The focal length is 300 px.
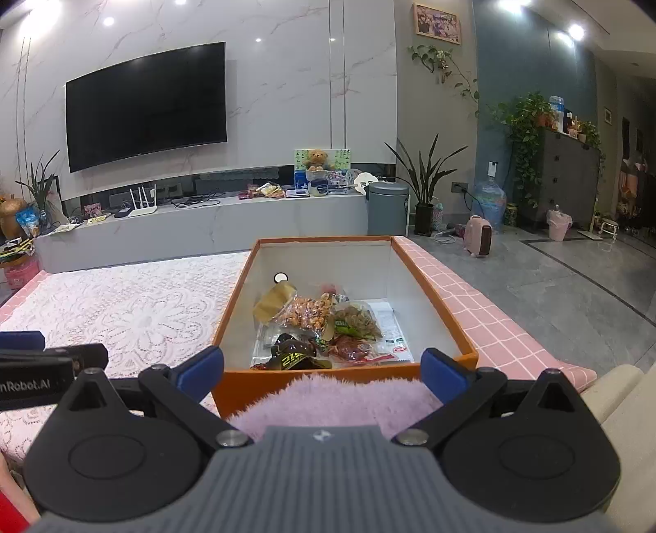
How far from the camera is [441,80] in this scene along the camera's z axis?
1.861 meters

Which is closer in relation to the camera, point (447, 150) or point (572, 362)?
point (572, 362)

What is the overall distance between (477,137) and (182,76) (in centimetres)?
222.8

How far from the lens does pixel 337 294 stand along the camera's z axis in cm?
46.9

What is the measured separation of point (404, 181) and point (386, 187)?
1.756 ft

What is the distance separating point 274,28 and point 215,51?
418 millimetres

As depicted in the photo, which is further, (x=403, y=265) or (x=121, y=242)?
(x=121, y=242)

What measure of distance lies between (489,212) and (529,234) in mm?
473

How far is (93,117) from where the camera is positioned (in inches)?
55.89

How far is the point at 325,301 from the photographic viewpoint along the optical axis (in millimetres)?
441

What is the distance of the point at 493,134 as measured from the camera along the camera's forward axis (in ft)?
6.828

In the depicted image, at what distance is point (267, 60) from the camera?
161.9cm

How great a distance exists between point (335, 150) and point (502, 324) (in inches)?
70.97

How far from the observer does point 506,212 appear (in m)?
2.315

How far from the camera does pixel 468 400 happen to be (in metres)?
0.069

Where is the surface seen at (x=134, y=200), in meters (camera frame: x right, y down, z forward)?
(-1.303, -0.523, 1.791)

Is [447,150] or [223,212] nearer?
[223,212]

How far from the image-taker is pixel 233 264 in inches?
26.38

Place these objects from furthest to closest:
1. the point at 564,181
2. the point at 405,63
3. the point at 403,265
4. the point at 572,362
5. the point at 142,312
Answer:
the point at 564,181 → the point at 405,63 → the point at 572,362 → the point at 142,312 → the point at 403,265

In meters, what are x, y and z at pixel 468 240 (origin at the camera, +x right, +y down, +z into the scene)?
(0.915, -0.225, 1.788)

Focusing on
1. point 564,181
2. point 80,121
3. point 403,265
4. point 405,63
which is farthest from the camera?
point 564,181

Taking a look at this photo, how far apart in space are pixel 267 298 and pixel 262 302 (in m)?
0.012

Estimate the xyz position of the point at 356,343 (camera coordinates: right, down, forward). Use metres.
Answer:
(0.041, 0.083, 0.372)
